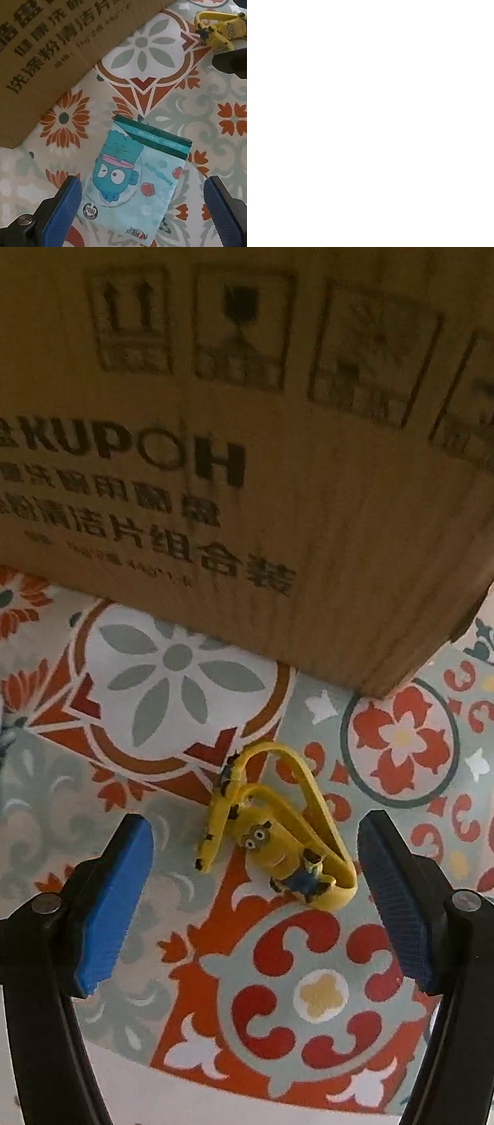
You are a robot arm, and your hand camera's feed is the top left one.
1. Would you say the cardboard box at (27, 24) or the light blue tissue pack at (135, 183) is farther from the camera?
light blue tissue pack
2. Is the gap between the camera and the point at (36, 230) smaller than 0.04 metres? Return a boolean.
False
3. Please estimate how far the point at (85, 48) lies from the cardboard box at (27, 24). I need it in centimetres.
5.6
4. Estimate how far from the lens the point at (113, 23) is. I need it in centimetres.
14.5
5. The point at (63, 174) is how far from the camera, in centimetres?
16.1
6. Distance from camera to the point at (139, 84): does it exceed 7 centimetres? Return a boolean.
True
